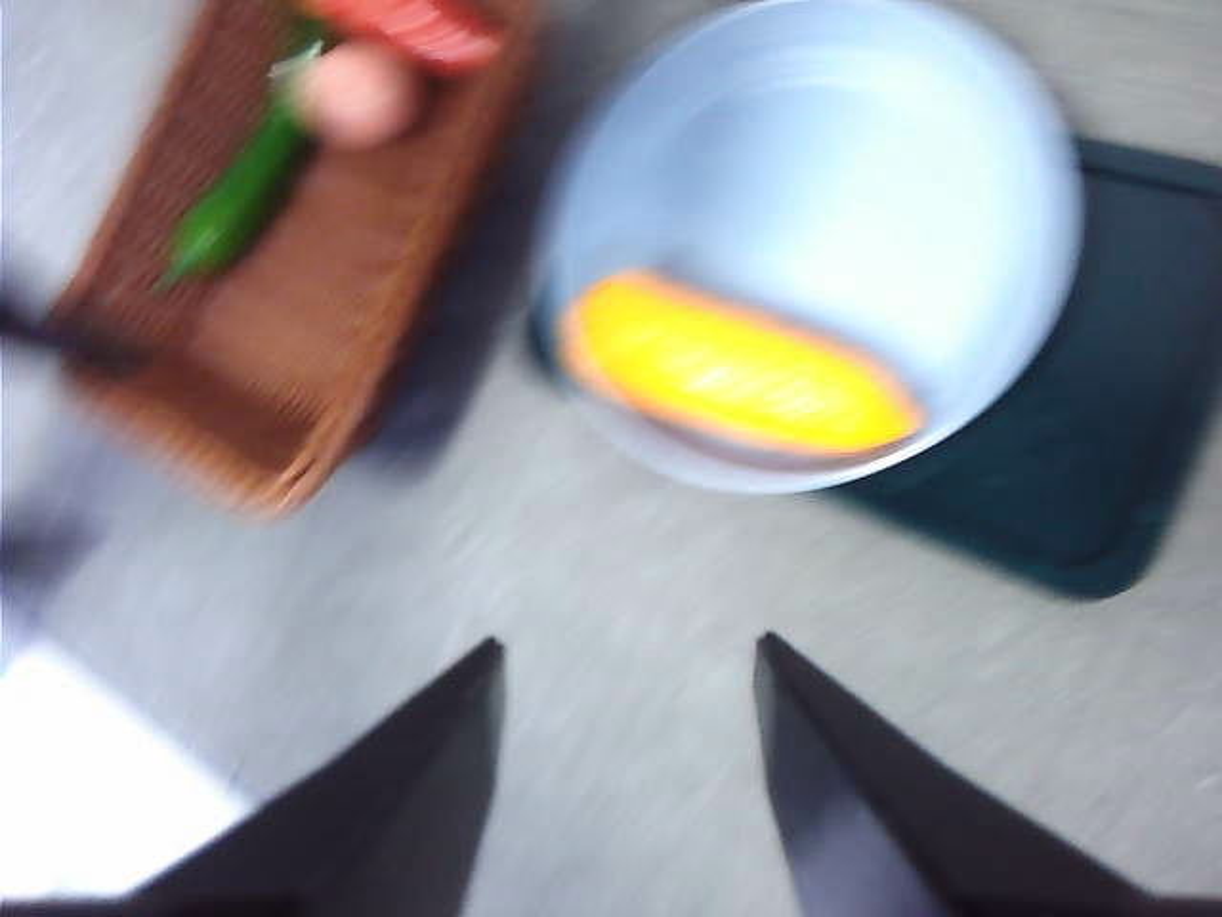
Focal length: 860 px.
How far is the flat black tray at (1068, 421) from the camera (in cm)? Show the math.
Real size: about 15.7 cm
Opposite edges: (980, 555), (1156, 155)
Apparent size = sqrt((1156 - 980)^2 + (555 - 155)^2) = 437 px
Depth = focal length * real size / apparent size = 860 * 15.7 / 437 = 30.9 cm
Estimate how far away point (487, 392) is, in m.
0.404
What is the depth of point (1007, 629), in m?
0.309
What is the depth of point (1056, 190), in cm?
31.7
